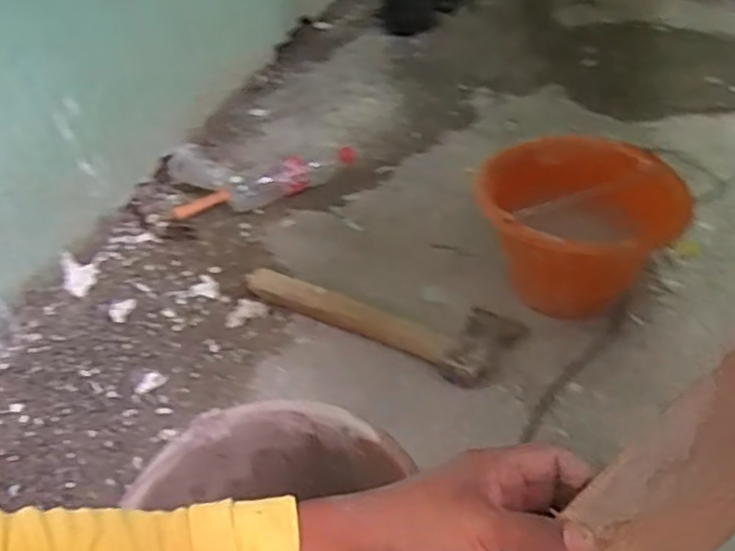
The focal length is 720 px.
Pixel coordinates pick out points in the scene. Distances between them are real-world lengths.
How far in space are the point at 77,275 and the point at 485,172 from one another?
1.995 feet

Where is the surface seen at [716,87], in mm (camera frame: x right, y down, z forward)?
(677, -365, 1394)

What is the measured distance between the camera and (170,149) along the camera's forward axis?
4.161 feet

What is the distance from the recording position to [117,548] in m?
0.385

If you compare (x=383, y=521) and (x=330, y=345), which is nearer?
(x=383, y=521)

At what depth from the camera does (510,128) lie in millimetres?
1292

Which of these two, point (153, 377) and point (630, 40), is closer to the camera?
point (153, 377)

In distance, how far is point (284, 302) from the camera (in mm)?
977

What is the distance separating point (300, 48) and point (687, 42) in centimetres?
86.9

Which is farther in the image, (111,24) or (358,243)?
(111,24)

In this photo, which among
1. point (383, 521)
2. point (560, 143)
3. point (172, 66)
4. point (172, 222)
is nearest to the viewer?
point (383, 521)

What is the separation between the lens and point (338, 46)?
1.681m

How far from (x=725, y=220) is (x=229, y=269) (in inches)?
29.37

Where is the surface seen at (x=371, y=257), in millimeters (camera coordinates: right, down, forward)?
(6, -26, 1045)

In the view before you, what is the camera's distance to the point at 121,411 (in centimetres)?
86.2

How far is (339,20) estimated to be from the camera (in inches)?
71.31

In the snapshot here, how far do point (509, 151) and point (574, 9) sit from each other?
1.047 m

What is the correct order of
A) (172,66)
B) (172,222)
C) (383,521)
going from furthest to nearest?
(172,66), (172,222), (383,521)

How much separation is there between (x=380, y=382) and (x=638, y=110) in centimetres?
89.0

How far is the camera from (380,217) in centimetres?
113.6

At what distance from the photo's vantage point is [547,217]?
32.15 inches

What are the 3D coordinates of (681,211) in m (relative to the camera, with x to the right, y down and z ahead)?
(0.342, -0.069, 0.782)

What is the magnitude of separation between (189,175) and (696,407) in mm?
1002
